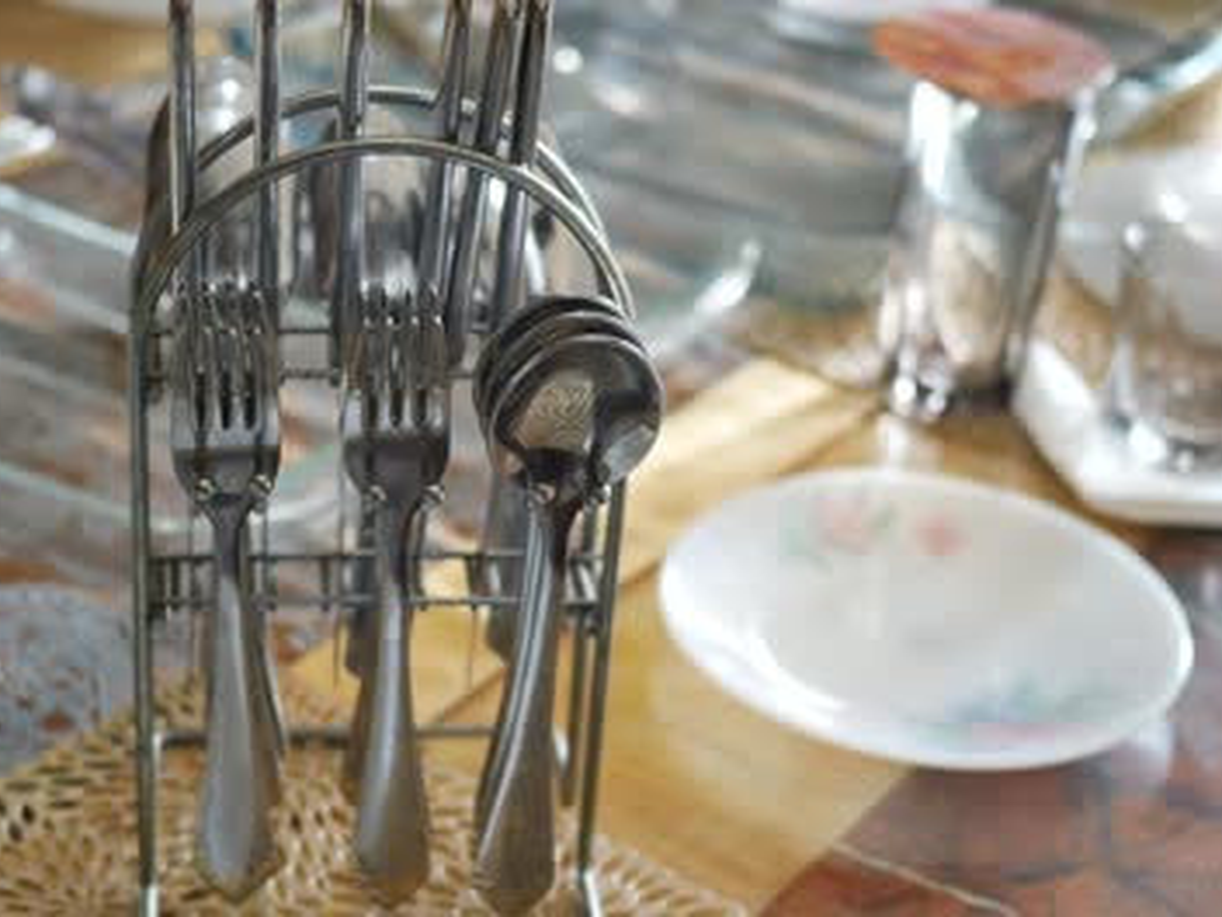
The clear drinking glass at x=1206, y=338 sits 1.37 metres from the camera.
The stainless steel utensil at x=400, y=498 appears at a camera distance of 1.00 metres.
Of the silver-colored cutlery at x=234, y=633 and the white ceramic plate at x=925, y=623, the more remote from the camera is the white ceramic plate.
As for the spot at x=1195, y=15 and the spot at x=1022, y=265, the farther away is the spot at x=1195, y=15.
